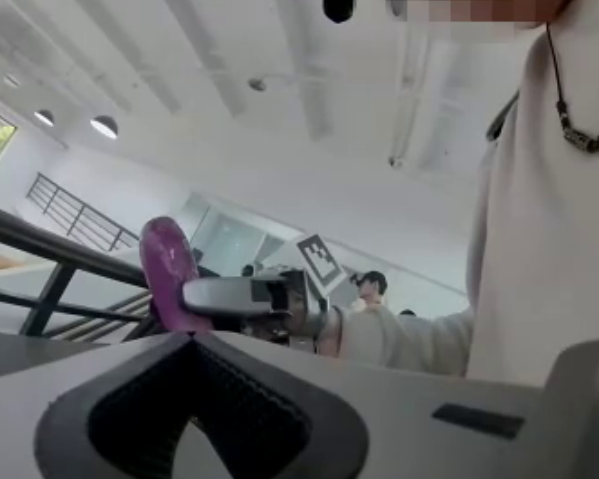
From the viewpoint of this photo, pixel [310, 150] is 168.0 inches away.
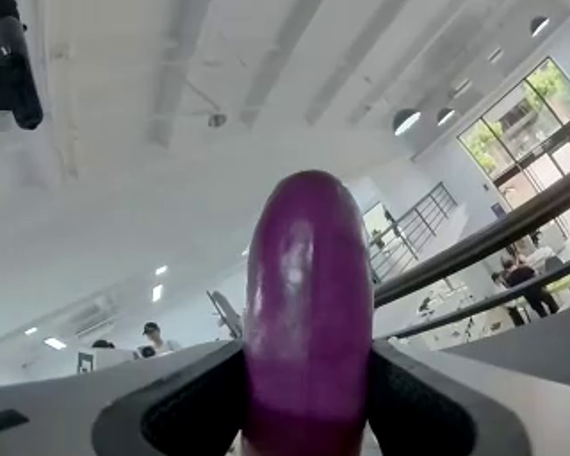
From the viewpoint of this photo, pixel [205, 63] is 105.2 inches away.
